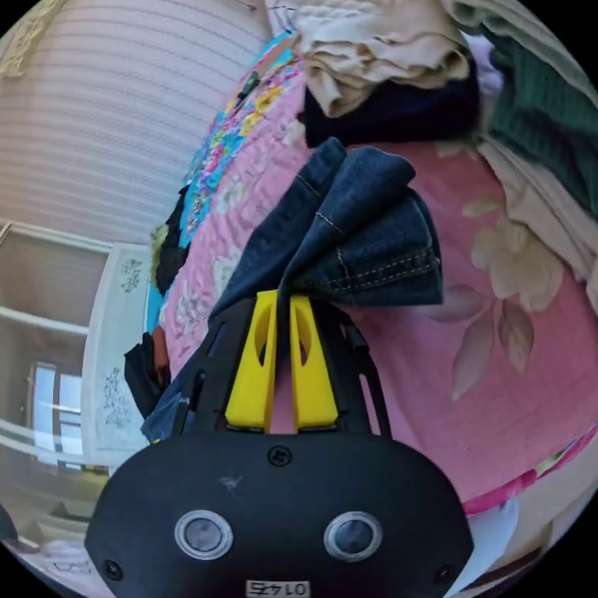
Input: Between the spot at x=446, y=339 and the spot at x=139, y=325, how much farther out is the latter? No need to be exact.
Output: That's about 133 cm.
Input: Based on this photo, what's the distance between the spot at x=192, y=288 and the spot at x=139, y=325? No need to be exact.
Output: Roughly 132 cm.
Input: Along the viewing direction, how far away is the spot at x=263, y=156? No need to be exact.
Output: Roughly 44 cm from the viewpoint.
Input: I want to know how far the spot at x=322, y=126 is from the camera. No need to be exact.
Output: That's 24 cm.
